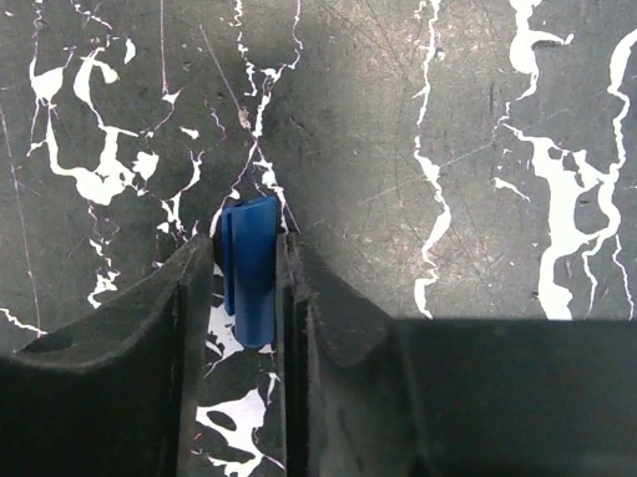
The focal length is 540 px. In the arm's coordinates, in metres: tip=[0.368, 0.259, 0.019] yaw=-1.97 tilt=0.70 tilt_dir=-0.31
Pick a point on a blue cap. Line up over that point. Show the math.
Blue cap: pixel (251, 268)
Where the gripper would land: (243, 245)
Gap right in the picture ~ 0.002 m
Gap up in the picture ~ -0.006 m
Picture right, in the arm's axes = (cos(yaw), sin(yaw)) = (cos(-1.97), sin(-1.97)) = (-0.389, -0.921)
Picture up, in the arm's axes = (-sin(yaw), cos(yaw)) = (0.921, -0.389)
Move = gap right * picture right + gap up * picture up = 0.002 * (-0.389, -0.921) + (-0.006) * (0.921, -0.389) = (-0.006, 0.000) m
Goal = tip + move = (0.368, 0.259) + (-0.006, 0.000) = (0.362, 0.259) m
Length of the move = sqrt((-0.006)**2 + 0.000**2) = 0.006 m
Already lined up (within 0.02 m)? 0.006 < 0.02, so yes
